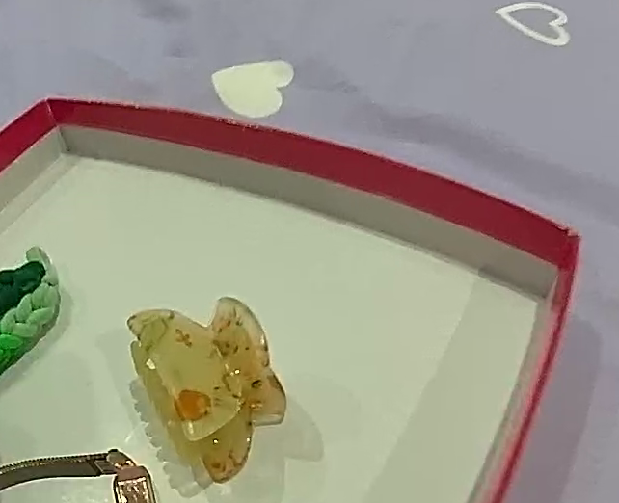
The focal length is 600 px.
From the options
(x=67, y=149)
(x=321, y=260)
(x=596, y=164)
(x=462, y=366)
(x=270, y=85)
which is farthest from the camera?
(x=270, y=85)

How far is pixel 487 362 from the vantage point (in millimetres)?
164

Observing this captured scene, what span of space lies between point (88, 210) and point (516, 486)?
0.174 metres

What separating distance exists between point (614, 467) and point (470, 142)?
0.132 meters

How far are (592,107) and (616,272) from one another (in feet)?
0.280

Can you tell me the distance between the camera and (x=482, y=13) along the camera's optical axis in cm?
27.2

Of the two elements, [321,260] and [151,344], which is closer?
[151,344]

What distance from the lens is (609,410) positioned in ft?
0.504

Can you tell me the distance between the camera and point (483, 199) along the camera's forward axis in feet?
0.581

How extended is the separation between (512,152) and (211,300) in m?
0.131

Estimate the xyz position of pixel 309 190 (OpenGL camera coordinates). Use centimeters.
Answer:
(0.0, 2.1, -20.6)

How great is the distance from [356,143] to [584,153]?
9.3 centimetres

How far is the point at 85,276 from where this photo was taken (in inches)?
7.53

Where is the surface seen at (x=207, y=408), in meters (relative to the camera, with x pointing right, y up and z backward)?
(-0.023, -0.035, -0.128)

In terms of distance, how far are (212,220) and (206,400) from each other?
9.1 centimetres

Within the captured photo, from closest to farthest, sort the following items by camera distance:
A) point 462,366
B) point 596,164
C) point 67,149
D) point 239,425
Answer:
point 239,425 → point 462,366 → point 596,164 → point 67,149

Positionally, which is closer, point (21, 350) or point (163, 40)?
point (21, 350)

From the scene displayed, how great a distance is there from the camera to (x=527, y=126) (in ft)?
0.755

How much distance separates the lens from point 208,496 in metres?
0.136

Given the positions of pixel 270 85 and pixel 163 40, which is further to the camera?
pixel 163 40

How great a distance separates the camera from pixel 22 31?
0.302m

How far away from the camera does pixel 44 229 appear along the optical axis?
0.210 meters

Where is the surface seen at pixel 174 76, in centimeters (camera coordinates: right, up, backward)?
(-5.8, 8.6, -27.1)
